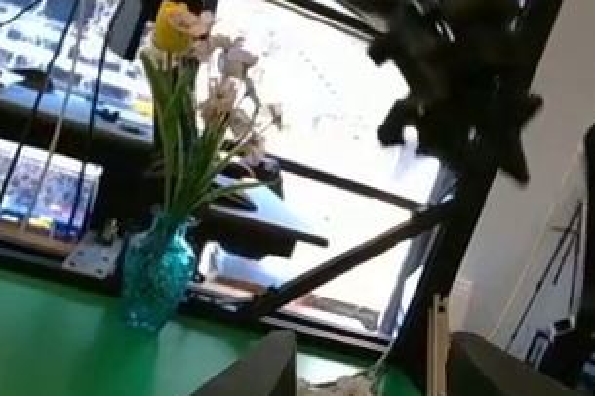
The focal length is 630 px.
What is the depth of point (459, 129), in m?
0.586
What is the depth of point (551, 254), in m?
3.367
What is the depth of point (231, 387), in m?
0.082
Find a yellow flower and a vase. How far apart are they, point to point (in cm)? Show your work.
Yellow flower: pixel (170, 38), depth ≈ 66.1 cm
Vase: pixel (158, 264), depth ≈ 71.4 cm
Gap across the image ≈ 24.0 cm
Depth gap = 71.4 - 66.1 = 5.3 cm
Total distance = sqrt(gap across the image^2 + depth gap^2) = sqrt(24.0^2 + 5.3^2) = 24.6 cm
